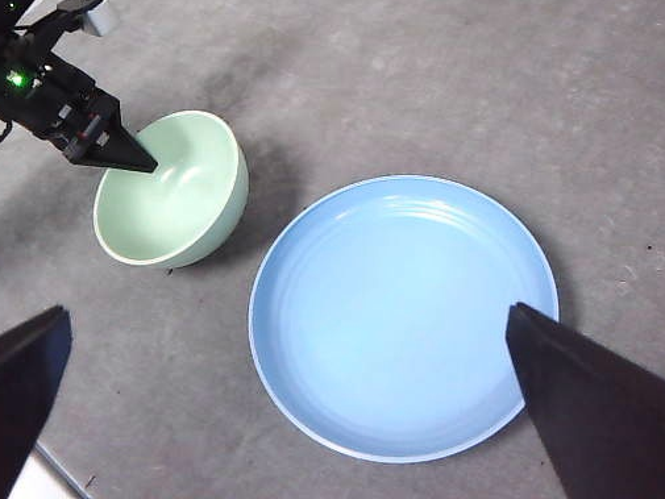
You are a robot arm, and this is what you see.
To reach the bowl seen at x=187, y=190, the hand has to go left.
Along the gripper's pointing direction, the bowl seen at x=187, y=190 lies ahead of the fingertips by 37.6cm.
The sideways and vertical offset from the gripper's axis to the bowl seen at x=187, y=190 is 8.8cm to the left and 12.3cm down.
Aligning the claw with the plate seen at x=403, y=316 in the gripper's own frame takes 7.7cm to the right and 15.9cm down.
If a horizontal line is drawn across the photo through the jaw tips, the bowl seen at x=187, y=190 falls above it.
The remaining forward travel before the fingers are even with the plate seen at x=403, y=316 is 23.7cm.
